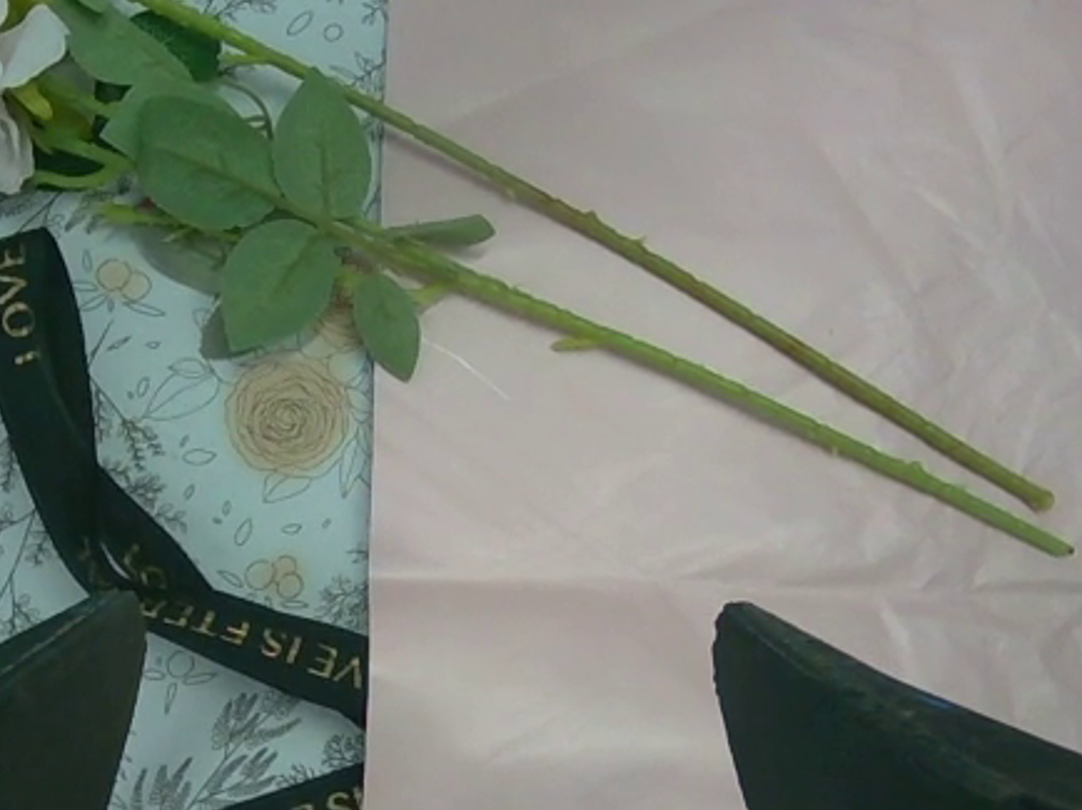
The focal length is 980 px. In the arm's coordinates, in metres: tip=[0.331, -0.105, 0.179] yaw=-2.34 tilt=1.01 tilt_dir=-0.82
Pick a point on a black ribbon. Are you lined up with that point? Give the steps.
Black ribbon: pixel (18, 295)
Spot straight below the gripper: (388, 626)
Error right in the image: about -0.108 m
Error up in the image: about 0.092 m
Image right, in the arm's axes = (cos(yaw), sin(yaw)) = (cos(-2.34), sin(-2.34)) = (-0.696, -0.718)
Image up, in the arm's axes = (-sin(yaw), cos(yaw)) = (0.718, -0.696)
Move = error right * image right + error up * image up = -0.108 * (-0.696, -0.718) + 0.092 * (0.718, -0.696) = (0.141, 0.014) m
Target = tip + move = (0.331, -0.105) + (0.141, 0.014) = (0.472, -0.091) m
Length of the move = sqrt(0.141^2 + 0.014^2) = 0.142 m
Lined up (within 0.02 m)? 0.142 >= 0.02, so no
